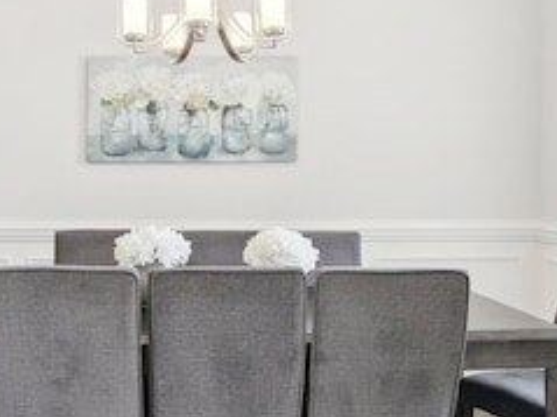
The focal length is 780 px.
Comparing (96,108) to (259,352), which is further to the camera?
(96,108)

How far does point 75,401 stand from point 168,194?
2.36 metres

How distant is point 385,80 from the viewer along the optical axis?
4.53 meters

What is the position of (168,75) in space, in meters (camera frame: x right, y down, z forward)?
(-0.62, -0.75, 4.34)

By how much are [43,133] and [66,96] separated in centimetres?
25

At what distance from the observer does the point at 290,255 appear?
2749 millimetres

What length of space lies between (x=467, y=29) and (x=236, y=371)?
3073mm

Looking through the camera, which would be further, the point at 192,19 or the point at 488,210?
the point at 488,210

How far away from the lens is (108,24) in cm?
434

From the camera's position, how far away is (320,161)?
4.50 meters

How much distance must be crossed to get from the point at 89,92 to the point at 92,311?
2.49 meters

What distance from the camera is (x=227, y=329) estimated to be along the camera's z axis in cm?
212

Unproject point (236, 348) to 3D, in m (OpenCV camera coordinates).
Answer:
(-0.12, 0.38, 2.14)

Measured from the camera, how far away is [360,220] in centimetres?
454

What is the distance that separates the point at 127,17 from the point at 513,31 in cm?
270

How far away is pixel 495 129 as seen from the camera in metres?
4.63

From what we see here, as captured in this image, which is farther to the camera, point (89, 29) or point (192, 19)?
point (89, 29)

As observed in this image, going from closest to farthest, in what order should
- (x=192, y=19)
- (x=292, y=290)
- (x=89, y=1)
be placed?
1. (x=292, y=290)
2. (x=192, y=19)
3. (x=89, y=1)

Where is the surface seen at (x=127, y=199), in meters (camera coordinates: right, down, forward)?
(-0.87, -0.05, 4.39)

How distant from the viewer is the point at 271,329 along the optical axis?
2.13m

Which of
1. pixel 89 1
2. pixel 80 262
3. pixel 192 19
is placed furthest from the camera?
pixel 89 1

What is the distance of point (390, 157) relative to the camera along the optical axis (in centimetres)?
456

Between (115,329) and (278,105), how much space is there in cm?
255
